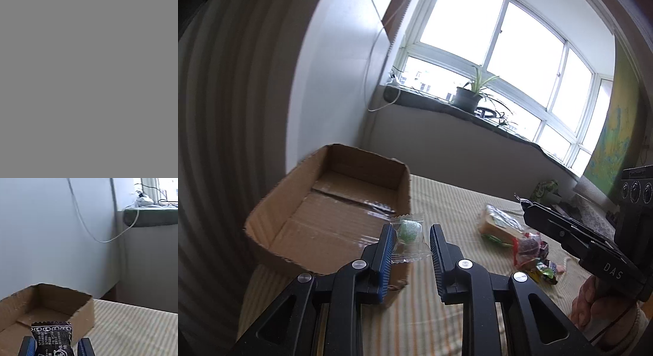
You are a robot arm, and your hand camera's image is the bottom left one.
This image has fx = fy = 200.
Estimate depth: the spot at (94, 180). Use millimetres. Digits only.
674
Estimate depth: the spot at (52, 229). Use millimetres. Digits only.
512
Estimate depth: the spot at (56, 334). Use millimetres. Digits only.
117
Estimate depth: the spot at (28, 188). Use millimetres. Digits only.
430
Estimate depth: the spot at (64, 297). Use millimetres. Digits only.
405
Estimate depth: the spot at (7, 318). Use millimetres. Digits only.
379
